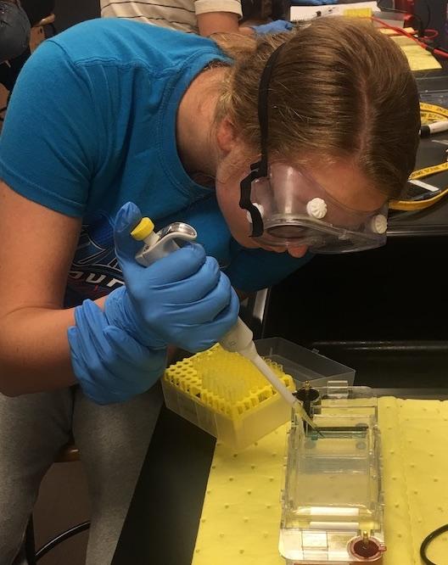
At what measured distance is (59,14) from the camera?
4.24 meters

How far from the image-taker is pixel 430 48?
2.14m

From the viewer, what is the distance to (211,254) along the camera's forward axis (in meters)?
1.10

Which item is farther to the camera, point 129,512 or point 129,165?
point 129,165

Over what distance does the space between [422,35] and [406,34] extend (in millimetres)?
79

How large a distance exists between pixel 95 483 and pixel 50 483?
36.6 inches

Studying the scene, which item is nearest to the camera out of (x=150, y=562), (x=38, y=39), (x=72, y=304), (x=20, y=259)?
(x=150, y=562)

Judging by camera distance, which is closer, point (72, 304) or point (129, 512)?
point (129, 512)

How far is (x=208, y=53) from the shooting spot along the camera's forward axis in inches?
40.1

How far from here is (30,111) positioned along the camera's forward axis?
919 mm

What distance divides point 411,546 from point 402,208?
636 mm

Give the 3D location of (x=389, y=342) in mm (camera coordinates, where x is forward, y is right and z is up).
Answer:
(1353, 340, -123)

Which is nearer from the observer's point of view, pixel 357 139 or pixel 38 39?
pixel 357 139

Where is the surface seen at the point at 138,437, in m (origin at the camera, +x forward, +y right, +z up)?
(1.06, -0.14, -0.25)

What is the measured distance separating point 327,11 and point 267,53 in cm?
163

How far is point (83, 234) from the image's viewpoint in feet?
3.48

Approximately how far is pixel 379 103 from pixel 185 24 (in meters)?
1.36

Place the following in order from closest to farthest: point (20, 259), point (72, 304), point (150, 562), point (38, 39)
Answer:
point (150, 562) < point (20, 259) < point (72, 304) < point (38, 39)

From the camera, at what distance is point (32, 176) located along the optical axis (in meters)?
0.91

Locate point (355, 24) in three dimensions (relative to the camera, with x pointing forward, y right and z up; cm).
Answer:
(84, 17, 33)

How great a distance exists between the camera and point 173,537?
31.1 inches

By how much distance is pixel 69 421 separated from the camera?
1143 millimetres

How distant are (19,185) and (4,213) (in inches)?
1.9
